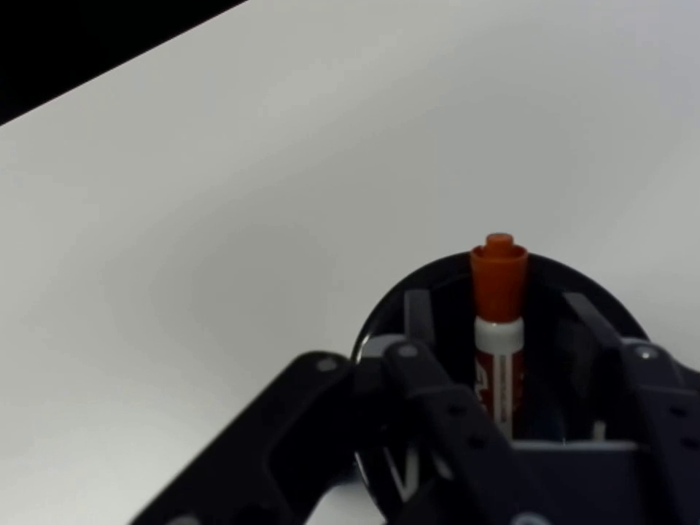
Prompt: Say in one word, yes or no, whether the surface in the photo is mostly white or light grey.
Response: Yes

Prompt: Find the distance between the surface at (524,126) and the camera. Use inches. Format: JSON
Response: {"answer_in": 12.8}

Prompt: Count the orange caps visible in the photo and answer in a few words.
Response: One orange cap

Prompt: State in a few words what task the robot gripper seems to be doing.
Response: Handling a marker at a black container

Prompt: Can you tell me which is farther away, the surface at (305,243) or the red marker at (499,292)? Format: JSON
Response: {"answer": "surface at (305,243)"}

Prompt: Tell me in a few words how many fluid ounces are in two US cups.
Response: 16 fluid ounces

